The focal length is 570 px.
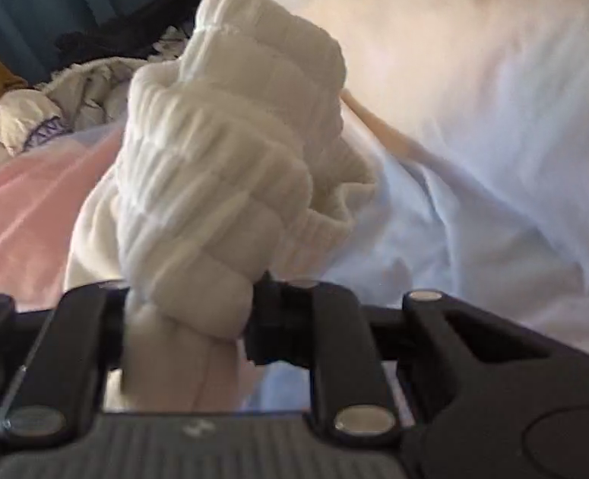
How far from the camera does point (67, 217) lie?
0.531 meters

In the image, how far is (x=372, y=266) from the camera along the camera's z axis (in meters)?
0.373

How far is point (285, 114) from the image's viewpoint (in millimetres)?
113

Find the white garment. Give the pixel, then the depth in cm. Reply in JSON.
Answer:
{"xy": [229, 140], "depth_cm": 10.4}

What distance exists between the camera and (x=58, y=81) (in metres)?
1.136

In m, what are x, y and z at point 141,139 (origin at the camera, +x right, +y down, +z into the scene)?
(-0.030, -0.020, 0.108)

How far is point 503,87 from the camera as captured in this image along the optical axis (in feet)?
1.111

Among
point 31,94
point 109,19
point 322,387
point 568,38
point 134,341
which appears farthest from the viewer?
point 109,19

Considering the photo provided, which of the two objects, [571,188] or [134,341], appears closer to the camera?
[134,341]

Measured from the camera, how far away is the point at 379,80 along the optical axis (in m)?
0.454

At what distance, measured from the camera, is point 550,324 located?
279 millimetres

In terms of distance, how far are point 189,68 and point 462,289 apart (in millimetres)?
242

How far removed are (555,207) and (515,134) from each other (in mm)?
55

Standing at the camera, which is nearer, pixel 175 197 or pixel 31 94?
pixel 175 197

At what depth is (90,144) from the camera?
2.043 ft

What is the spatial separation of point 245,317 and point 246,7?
0.064m

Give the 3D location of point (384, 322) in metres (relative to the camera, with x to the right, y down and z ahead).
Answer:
(0.015, 0.014, 0.095)

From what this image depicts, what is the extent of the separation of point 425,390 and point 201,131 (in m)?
0.061
